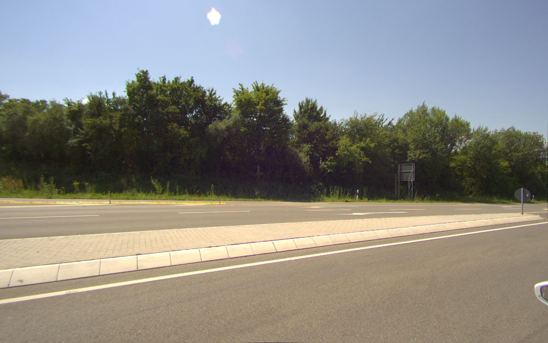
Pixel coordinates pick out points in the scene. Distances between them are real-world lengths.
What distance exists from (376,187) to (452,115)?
13502 millimetres

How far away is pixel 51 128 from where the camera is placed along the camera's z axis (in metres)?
23.6

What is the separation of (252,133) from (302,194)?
706cm

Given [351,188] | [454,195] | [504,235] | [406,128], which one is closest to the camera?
[504,235]

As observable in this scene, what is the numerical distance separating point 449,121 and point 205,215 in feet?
118

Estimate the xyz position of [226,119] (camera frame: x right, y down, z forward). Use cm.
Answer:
(-460, -484, 2595)

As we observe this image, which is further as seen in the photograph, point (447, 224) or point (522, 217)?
point (522, 217)

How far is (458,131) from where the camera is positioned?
118 feet

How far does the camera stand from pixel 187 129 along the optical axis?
29307 mm

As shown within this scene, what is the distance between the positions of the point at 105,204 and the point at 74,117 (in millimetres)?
18384

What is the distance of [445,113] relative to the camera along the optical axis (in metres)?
36.4

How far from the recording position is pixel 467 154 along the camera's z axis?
42454 millimetres

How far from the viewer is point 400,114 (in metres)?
41.2

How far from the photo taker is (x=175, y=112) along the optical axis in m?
25.9

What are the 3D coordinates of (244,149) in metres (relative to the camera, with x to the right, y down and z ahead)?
(-3.77, -2.69, 33.07)

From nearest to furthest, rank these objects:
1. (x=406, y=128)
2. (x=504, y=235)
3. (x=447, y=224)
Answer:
1. (x=504, y=235)
2. (x=447, y=224)
3. (x=406, y=128)

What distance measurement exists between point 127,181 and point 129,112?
6058 mm

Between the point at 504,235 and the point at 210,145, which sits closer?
the point at 504,235

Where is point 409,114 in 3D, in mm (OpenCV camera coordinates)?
(18097, -7754, 38196)

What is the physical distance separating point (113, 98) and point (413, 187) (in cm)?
3491

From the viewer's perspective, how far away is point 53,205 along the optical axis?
11651 mm

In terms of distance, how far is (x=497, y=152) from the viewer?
40997 millimetres

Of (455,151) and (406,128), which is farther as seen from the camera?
(406,128)
